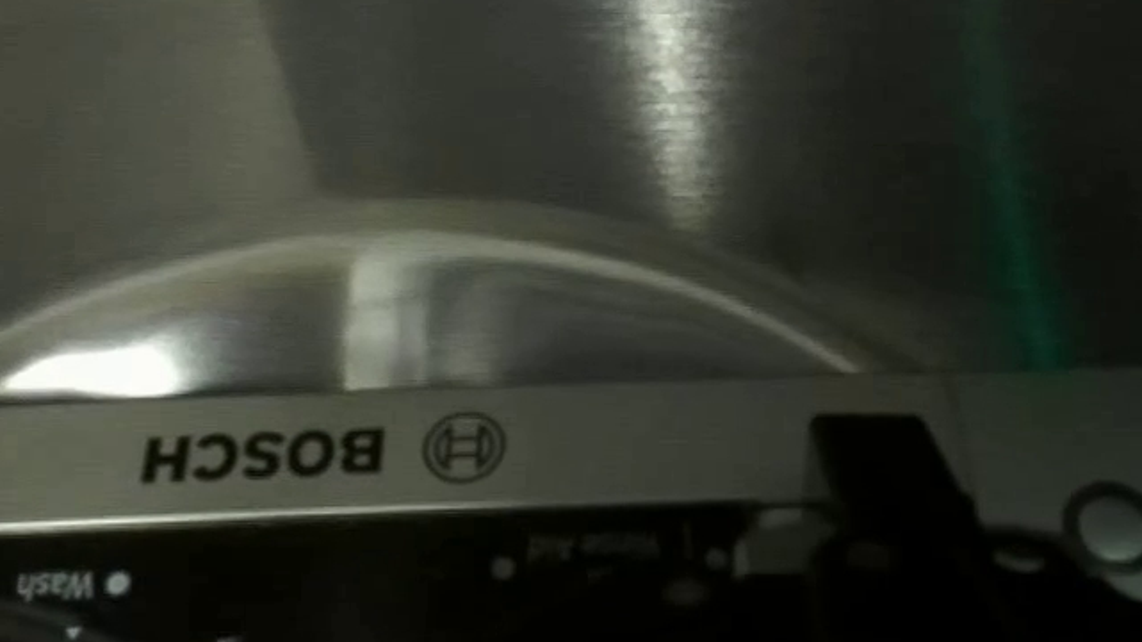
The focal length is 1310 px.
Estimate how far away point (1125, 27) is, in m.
0.256
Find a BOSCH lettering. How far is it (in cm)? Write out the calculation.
Location: (216, 455)
Edges: (142, 460), (382, 450)
Apparent size = sqrt((382 - 142)**2 + (460 - 450)**2) = 240 px
Real size ~ 3.3 cm
Distance from the camera = focal length * real size / apparent size = 1310 * 3.3 / 240 = 18.0 cm
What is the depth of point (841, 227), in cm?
22.8
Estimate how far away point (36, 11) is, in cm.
27.0
